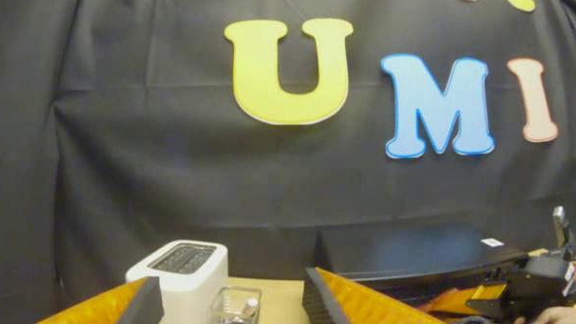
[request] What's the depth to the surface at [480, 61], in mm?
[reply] 822 millimetres or so.
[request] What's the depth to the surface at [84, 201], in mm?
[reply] 723 millimetres or so.
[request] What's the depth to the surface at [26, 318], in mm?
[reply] 482 millimetres or so.
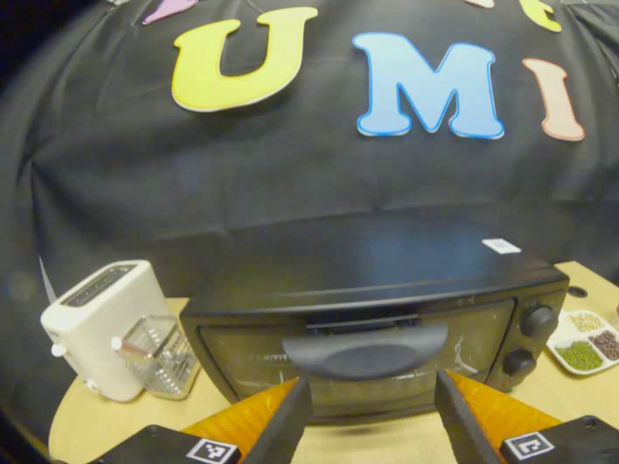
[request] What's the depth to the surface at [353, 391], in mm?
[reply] 224 millimetres or so.
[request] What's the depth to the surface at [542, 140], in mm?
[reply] 495 millimetres or so.
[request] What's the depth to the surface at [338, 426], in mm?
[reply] 251 millimetres or so.
